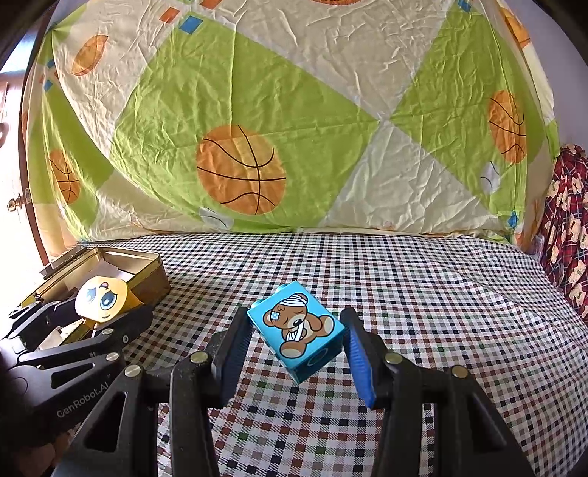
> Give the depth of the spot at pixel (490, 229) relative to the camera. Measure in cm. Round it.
Roughly 36 cm
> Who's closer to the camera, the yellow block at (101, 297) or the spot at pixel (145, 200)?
The yellow block at (101, 297)
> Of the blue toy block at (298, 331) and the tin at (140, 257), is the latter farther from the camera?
Yes
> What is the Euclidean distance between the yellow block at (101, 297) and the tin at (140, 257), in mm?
Roughly 190 mm
